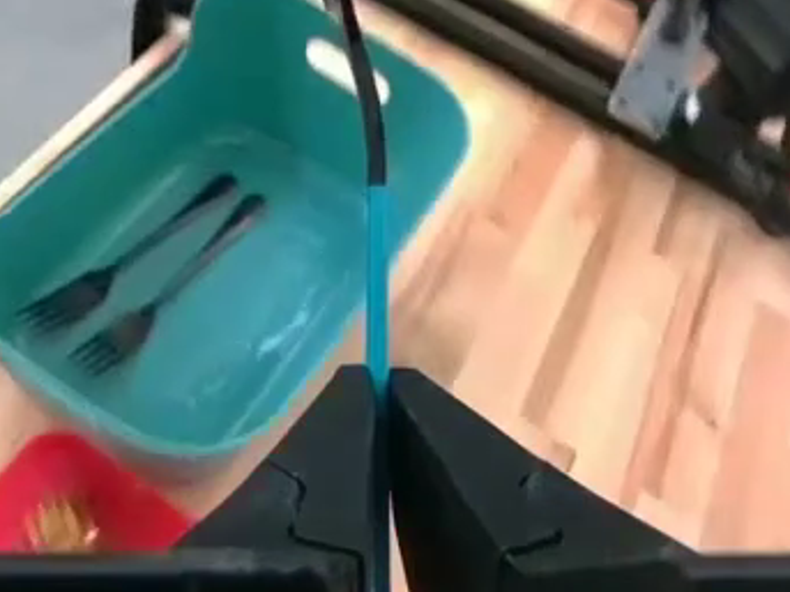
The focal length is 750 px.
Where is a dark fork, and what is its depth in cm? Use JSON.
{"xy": [114, 344], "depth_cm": 43.7}
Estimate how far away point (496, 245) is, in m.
0.539
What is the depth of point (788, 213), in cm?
59.1
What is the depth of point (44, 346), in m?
0.424
